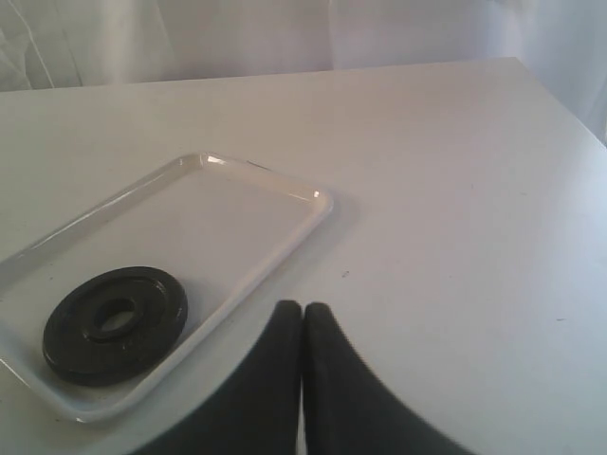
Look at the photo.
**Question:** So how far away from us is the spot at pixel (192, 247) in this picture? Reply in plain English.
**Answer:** The spot at pixel (192, 247) sits 41.7 centimetres from the camera.

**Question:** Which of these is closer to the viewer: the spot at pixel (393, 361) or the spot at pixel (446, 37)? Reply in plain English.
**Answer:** From the camera's viewpoint, the closer of the spot at pixel (393, 361) and the spot at pixel (446, 37) is the spot at pixel (393, 361).

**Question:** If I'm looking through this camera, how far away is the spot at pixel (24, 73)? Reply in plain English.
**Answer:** The range from the camera to the spot at pixel (24, 73) is 77.4 centimetres.

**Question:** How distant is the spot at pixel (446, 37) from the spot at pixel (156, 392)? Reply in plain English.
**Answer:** The actual distance between the spot at pixel (156, 392) and the spot at pixel (446, 37) is close to 62.0 centimetres.

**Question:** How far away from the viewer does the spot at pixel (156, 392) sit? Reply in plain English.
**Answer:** In this image, the depth of the spot at pixel (156, 392) is roughly 30.1 centimetres.

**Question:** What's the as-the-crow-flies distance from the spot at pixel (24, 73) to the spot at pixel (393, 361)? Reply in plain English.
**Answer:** The distance from the spot at pixel (24, 73) to the spot at pixel (393, 361) is 76.7 centimetres.

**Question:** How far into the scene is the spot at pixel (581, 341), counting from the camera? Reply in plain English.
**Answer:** The depth of the spot at pixel (581, 341) is 29.8 centimetres.

